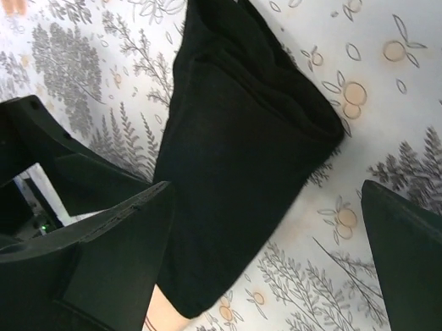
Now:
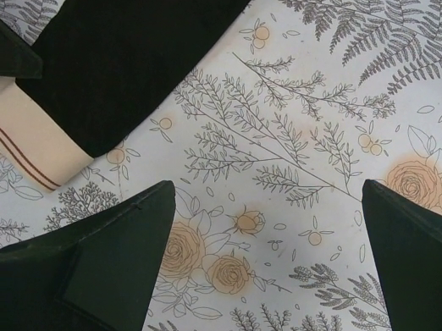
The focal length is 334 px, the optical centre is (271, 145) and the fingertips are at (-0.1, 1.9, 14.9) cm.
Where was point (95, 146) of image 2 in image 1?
[195, 307]
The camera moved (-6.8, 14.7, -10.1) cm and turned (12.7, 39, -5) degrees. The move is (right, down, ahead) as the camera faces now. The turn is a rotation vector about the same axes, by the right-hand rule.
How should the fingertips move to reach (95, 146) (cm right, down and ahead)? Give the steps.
Same point in image 1: (195, 307)
Lens distortion: small
With the camera's turn undone = (195, 307) rotated by (-12.7, -39, 5) degrees = (-269, 551)
Parallax in y = 551 − 146 = 405 px
Pixels from centre = 551 − 145 = 406 px
Depth = (focal length × move down − pixels from centre × move ahead) / parallax = (334 × 14.7 − 406 × (-10.1)) / 405 = (4909.8 − (-4100.6)) / 405 = 9010.4 / 405 = 22.2 cm
Right of the camera = (x − centre x) × depth / focal length = (95 − 271) × 22.2 / 334 = -11.7 cm
Down from the camera = (y − centre y) × depth / focal length = (146 − 145) × 22.2 / 334 = 0.1 cm
Offset = (right, down, depth) − fingertips = (-11.7, 0.1, 22.2) − (-0.1, 1.9, 14.9) = (-11.6, -1.8, 7.3) cm
Between the fingers? no
